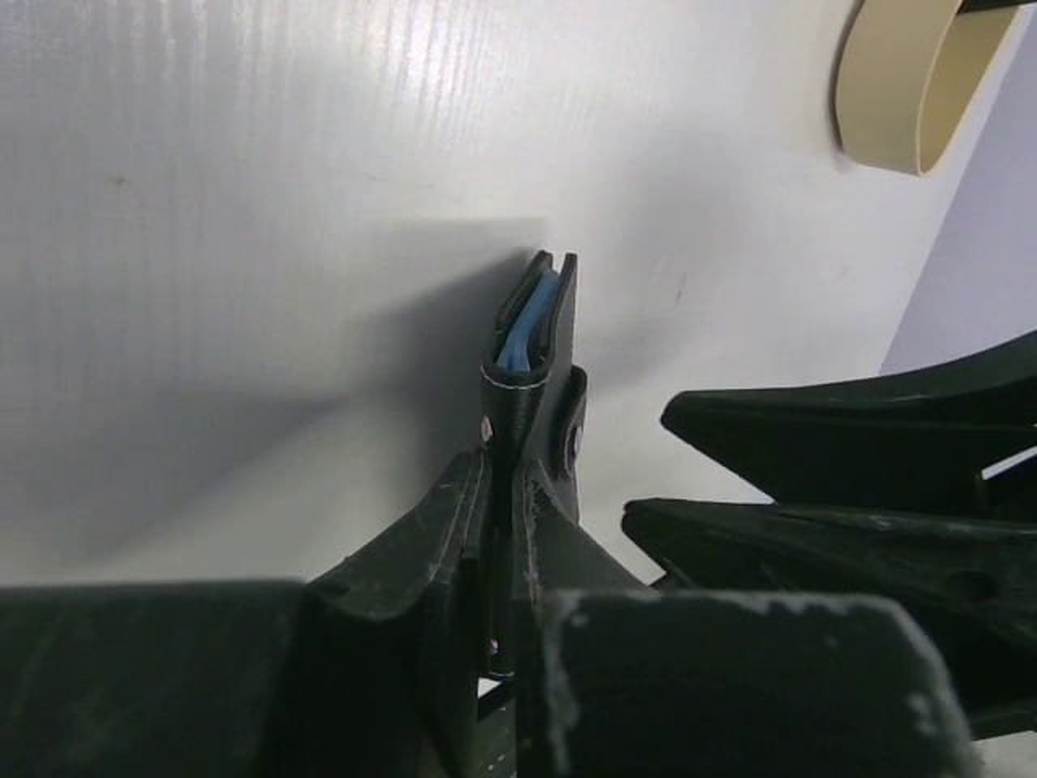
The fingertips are 4.5 cm off the table.
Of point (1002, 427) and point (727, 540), point (727, 540) is lower.
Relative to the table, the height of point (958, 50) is 2.5 cm.
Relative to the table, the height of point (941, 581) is 13.0 cm.
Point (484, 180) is 0.0 cm above the table.
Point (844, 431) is 9.2 cm above the table.
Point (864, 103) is 1.8 cm above the table.
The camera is 12.9 cm above the table.
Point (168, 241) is 0.0 cm above the table.
